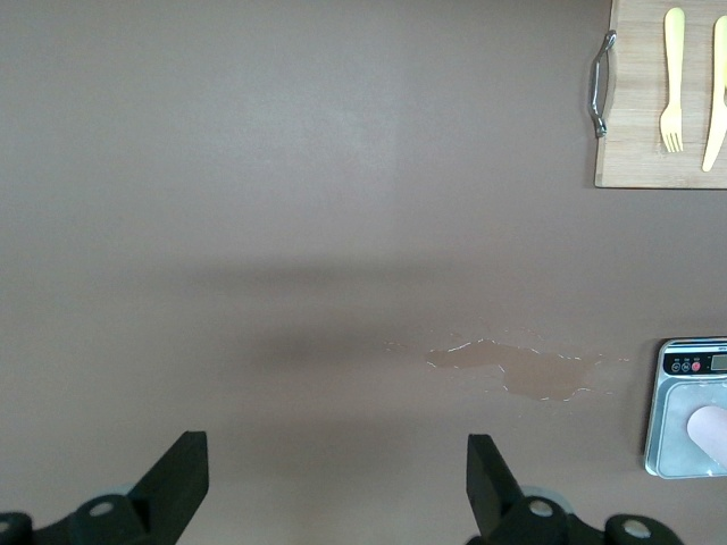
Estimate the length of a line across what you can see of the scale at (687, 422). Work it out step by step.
Actual span ≈ 19.9 cm
Edges: (686, 338), (686, 477)
Apparent span = 477 − 338 = 139 px
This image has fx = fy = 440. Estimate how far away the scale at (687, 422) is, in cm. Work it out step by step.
Distance from the camera = focal length × actual span ÷ apparent span = 440 × 19.9 ÷ 139 = 63.0 cm
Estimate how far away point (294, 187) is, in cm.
51.5
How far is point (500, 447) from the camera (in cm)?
61.1
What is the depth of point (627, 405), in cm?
61.7
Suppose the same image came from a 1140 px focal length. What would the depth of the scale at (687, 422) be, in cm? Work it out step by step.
Distance from the camera = focal length × actual span ÷ apparent span = 1140 × 19.9 ÷ 139 = 163.2 cm
